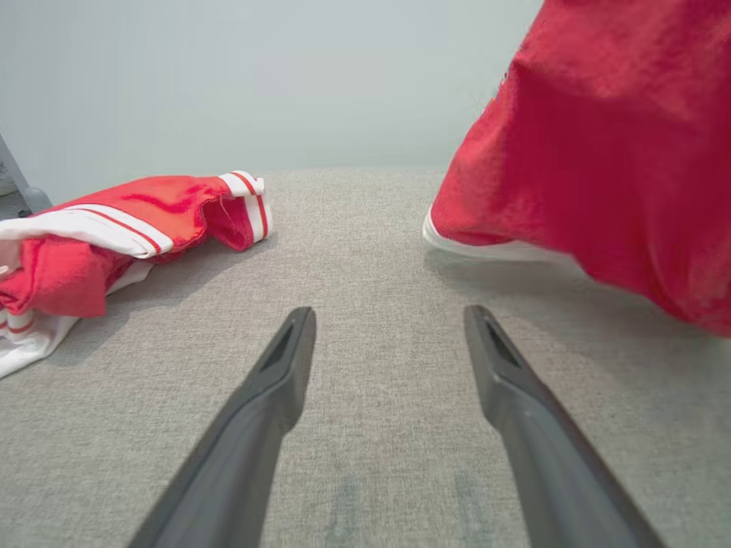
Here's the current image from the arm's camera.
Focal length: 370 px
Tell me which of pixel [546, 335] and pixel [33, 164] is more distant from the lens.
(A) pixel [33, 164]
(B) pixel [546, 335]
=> (A)
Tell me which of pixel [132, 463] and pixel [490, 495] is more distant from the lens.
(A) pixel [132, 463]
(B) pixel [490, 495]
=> (A)
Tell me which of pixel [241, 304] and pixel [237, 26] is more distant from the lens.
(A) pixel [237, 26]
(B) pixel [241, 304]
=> (A)
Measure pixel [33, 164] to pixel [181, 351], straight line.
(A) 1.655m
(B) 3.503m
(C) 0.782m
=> (C)
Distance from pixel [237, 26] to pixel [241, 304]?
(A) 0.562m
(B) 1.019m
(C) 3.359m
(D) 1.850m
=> (A)
